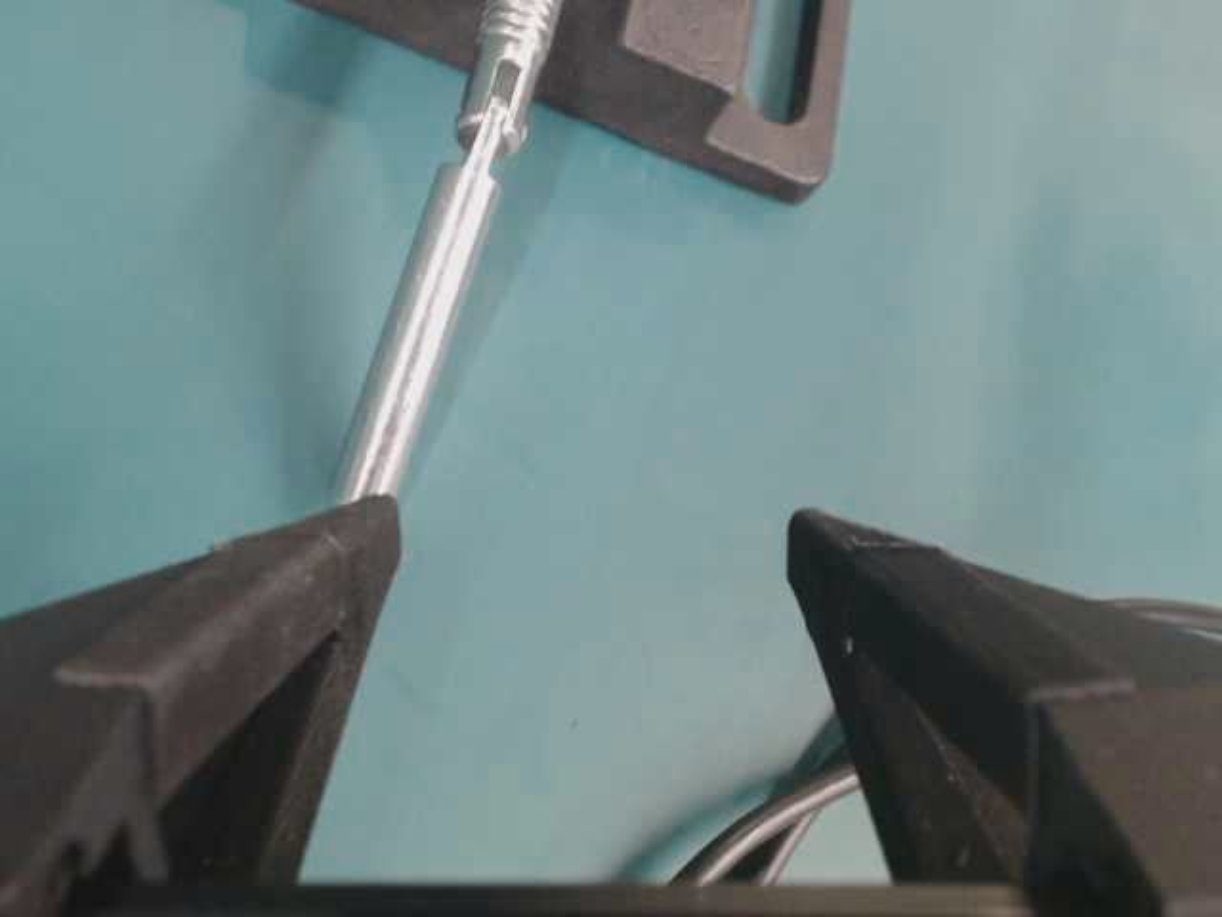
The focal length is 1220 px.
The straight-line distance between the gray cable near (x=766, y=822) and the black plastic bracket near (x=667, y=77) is 14.9 cm.
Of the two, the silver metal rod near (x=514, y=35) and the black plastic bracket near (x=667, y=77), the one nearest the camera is the silver metal rod.
